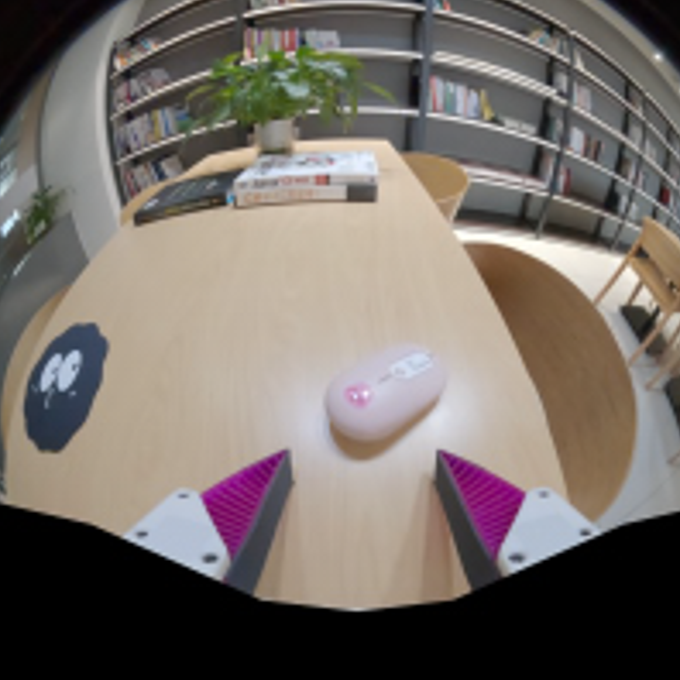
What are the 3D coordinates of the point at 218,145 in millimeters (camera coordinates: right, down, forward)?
(-938, -1442, 1756)

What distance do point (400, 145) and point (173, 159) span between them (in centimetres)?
168.4

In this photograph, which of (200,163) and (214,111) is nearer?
(214,111)

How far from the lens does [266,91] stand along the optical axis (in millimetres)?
439

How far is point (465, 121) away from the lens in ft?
4.591

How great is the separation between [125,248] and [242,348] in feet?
1.344

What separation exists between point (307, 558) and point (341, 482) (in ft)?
0.203

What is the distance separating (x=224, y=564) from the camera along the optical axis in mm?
64

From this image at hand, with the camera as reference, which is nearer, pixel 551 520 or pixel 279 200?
pixel 551 520

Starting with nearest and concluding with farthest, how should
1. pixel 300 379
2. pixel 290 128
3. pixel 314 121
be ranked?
1. pixel 300 379
2. pixel 290 128
3. pixel 314 121

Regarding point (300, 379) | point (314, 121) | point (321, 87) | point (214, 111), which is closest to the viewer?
point (300, 379)

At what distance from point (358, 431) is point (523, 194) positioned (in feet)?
8.861

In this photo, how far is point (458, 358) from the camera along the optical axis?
0.870ft

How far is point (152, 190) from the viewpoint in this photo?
0.811 m

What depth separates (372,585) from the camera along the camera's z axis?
0.144 m

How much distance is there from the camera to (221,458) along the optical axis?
8.12 inches

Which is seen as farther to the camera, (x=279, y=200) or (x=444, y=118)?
(x=444, y=118)

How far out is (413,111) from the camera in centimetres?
139.9

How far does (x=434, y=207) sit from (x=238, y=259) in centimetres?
35.4

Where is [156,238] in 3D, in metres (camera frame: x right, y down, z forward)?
(-0.345, -0.186, 0.458)

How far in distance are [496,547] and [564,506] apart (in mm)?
34

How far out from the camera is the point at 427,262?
371 millimetres

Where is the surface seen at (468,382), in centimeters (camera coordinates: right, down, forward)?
(11.3, 3.8, 24.7)
